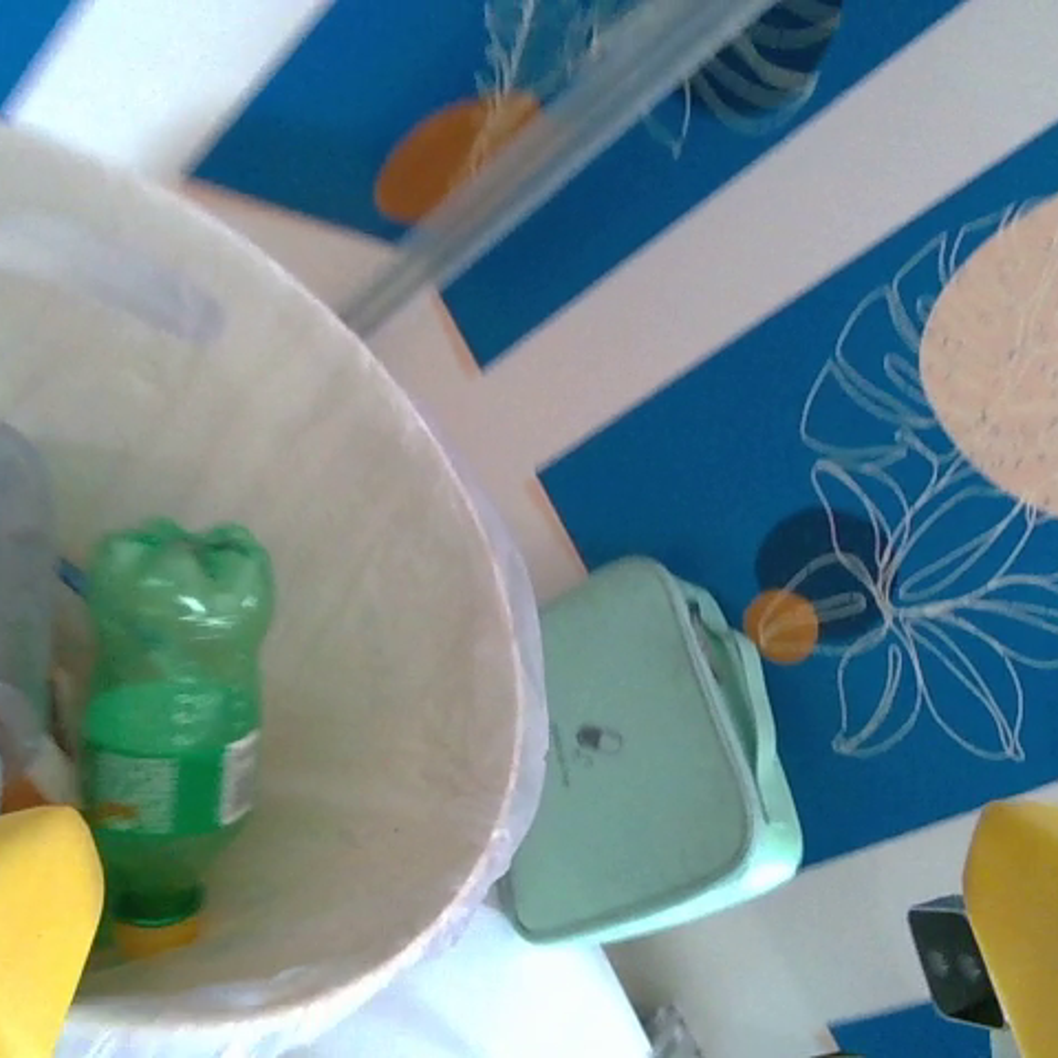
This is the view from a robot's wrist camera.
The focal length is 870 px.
If air were blown at the bin at (1, 276) from the photo's middle outward, which way would the bin at (1, 276) be pushed, right or left? Left.
Turning the photo upside down by flipping it top to bottom, on which side would the bin at (1, 276) appear, right or left? Left.
